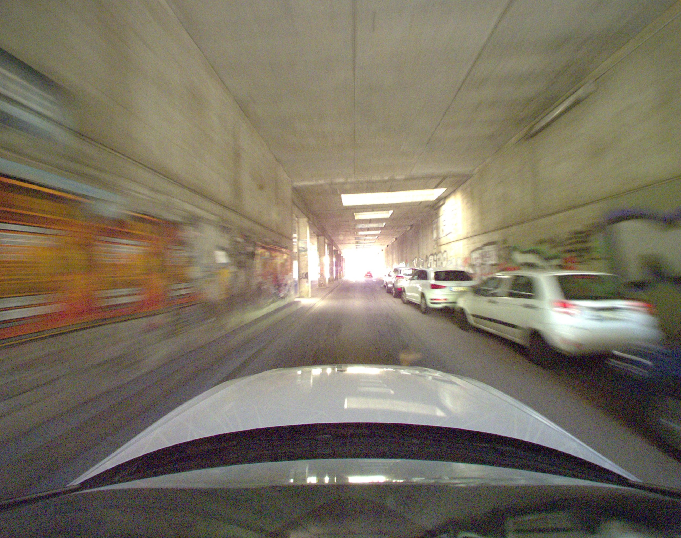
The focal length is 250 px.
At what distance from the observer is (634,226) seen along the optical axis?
4341 mm

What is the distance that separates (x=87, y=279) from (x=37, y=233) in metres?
0.49

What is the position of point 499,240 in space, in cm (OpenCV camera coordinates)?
(505, -88, 836)

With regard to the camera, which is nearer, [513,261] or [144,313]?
[144,313]

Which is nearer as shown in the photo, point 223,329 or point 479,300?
point 223,329

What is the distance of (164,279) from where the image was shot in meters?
3.25

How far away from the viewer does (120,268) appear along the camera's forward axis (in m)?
2.63

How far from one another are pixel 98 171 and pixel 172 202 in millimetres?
988

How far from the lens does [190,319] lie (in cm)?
373

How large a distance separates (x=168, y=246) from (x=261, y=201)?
373 cm

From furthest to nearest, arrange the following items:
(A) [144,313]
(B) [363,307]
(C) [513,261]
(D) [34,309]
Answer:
(B) [363,307], (C) [513,261], (A) [144,313], (D) [34,309]

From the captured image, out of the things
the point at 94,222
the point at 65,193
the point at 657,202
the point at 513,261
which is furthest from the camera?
the point at 513,261

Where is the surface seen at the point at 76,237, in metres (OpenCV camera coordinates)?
(-2.35, -0.26, 2.23)

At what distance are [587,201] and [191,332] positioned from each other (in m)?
7.70

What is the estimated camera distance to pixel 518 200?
7342 mm

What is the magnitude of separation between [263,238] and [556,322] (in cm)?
638

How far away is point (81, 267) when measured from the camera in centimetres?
224

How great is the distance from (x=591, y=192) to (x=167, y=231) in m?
7.53

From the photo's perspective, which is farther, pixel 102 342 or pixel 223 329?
pixel 223 329

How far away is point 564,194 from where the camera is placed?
5743 millimetres

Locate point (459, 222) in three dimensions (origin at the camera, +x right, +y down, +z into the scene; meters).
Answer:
(5.12, -1.99, 11.43)

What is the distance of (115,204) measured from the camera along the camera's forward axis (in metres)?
2.59

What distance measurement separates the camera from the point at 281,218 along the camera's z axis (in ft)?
28.1
